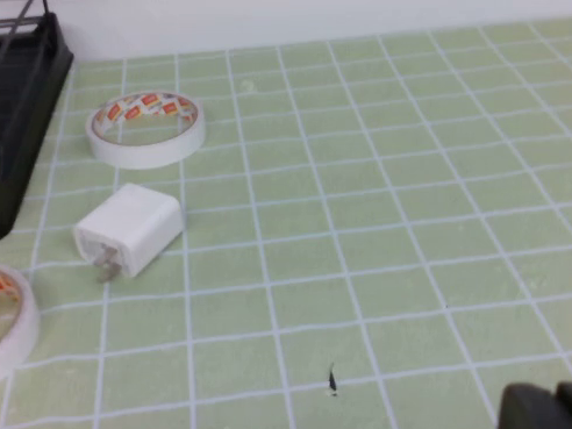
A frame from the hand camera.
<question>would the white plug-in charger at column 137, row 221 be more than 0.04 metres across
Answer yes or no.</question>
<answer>yes</answer>
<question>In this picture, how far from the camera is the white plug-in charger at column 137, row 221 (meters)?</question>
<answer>around 0.403 metres</answer>
